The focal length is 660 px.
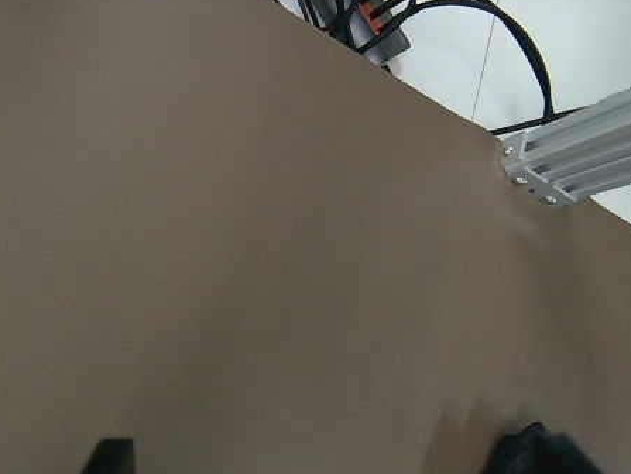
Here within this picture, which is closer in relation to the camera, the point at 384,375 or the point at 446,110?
the point at 384,375

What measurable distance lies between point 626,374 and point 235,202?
0.339 meters

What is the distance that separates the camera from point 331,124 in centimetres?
45.4

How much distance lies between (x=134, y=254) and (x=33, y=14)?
0.490ft

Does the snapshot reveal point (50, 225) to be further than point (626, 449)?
No

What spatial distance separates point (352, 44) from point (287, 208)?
0.533 ft

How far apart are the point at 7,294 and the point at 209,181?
0.131m

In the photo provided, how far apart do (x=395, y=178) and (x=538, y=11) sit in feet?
1.251

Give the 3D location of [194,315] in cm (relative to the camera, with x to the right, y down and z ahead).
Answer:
(-6.8, 4.4, 36.9)

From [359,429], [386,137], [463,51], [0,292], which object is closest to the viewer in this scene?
[0,292]

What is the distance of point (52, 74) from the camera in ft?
1.183

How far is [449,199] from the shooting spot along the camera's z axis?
1.623 feet

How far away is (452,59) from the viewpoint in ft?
2.118

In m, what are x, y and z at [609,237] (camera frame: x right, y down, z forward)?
(0.247, 0.000, 0.569)

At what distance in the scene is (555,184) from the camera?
524 mm

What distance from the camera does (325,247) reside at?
0.426 meters

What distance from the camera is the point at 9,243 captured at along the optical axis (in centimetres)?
32.9

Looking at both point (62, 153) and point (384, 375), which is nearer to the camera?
point (62, 153)

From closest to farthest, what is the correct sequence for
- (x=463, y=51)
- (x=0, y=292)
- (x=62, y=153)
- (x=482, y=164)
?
(x=0, y=292)
(x=62, y=153)
(x=482, y=164)
(x=463, y=51)

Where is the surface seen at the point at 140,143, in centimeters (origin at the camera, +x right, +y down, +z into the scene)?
(-10.3, -5.5, 37.8)

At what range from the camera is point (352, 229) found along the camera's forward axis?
17.38 inches

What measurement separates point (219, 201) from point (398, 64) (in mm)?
284

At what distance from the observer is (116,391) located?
33.7cm
